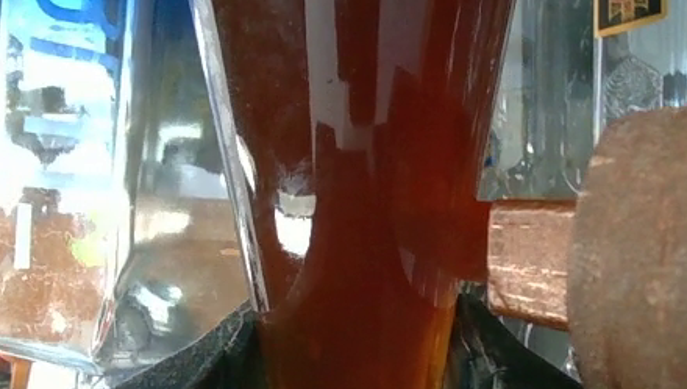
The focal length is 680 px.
<question>How far back from the lens is pixel (658, 78)?
A. 28.5 cm B. 87.4 cm C. 41.4 cm D. 60.1 cm</question>
<answer>A</answer>
<question>What's the range from the camera to pixel (333, 177)?
A. 10.1 cm B. 14.7 cm C. 21.6 cm</question>
<answer>A</answer>
<question>What's the as-the-crow-flies distance from pixel (547, 88) to pixel (534, 294)?
A. 15.5 cm B. 33.6 cm</question>
<answer>B</answer>
<question>Which object lies further away from the lens, pixel (547, 88) or pixel (345, 380)?
A. pixel (345, 380) B. pixel (547, 88)</question>
<answer>B</answer>
